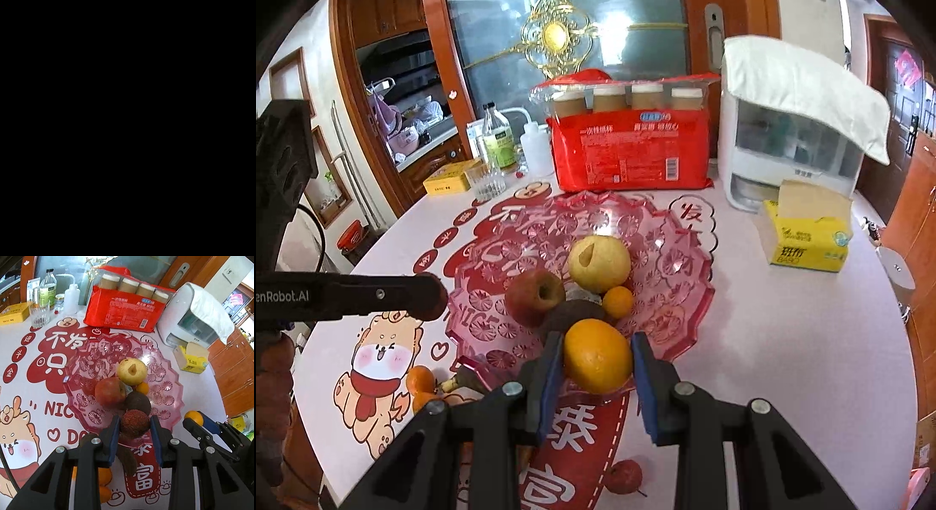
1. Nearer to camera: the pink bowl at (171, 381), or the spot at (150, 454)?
spot at (150, 454)
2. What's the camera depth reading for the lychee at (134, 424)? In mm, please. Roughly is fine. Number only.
101
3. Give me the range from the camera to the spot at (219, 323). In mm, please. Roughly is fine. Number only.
323
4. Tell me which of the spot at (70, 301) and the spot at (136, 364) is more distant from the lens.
spot at (70, 301)
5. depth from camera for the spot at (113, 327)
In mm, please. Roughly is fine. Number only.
406
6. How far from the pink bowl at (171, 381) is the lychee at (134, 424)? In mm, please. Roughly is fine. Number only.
237
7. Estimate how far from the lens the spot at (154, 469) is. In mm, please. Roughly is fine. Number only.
226
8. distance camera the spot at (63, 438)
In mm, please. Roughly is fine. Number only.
203
